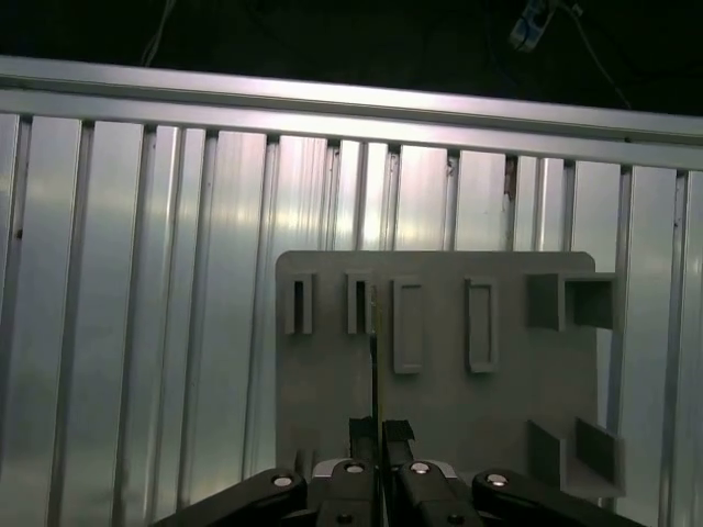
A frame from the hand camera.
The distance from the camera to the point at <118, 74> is 278mm.
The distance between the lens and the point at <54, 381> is 272mm.
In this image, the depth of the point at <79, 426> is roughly 272mm.
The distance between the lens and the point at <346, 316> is 272mm.
